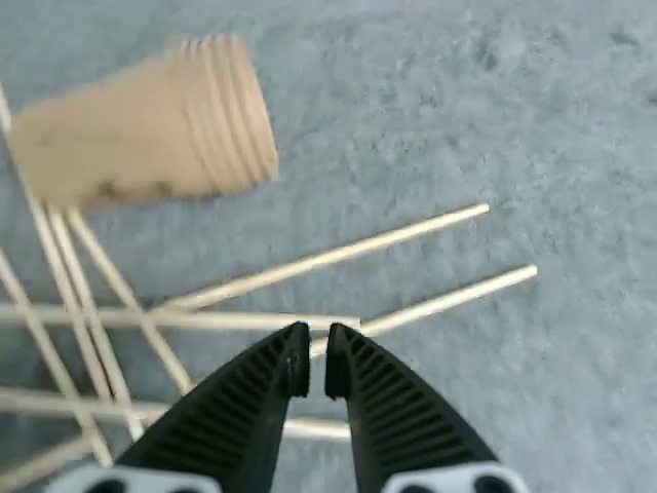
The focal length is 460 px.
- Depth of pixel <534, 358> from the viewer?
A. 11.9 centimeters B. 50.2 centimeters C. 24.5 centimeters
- C.
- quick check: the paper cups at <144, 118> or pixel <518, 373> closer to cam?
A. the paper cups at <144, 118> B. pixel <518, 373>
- A.
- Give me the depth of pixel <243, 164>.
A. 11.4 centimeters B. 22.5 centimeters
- B.
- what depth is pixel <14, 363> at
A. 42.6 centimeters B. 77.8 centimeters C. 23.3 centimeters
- C.
